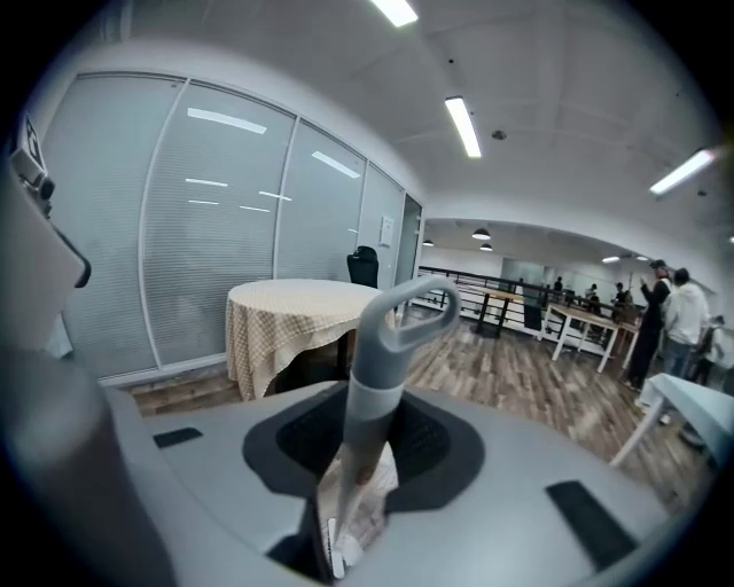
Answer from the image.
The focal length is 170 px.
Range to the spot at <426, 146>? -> 270.1 cm
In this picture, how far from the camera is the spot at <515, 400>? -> 110.5 cm
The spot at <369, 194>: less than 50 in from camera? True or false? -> False
